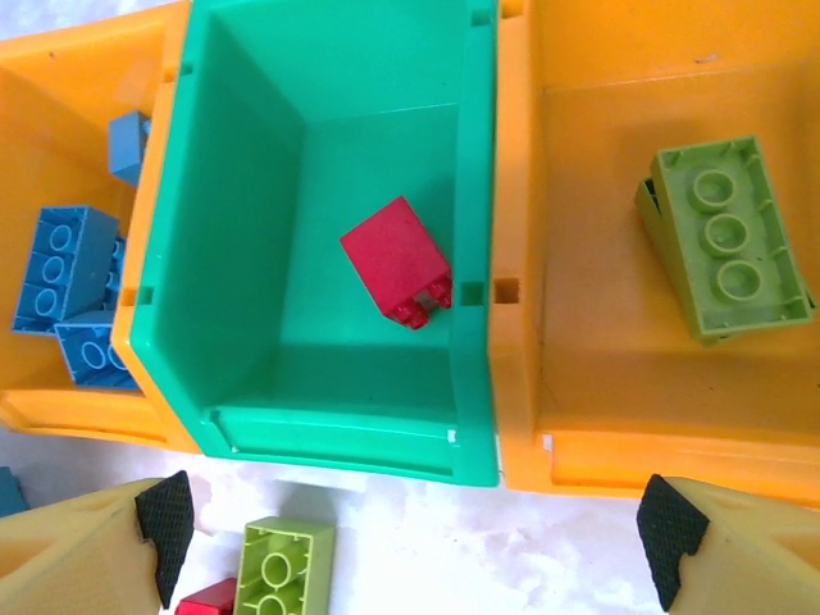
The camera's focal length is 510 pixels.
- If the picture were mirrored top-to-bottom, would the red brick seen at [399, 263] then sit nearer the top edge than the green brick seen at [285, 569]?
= no
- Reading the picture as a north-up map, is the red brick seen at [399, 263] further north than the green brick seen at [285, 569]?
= yes
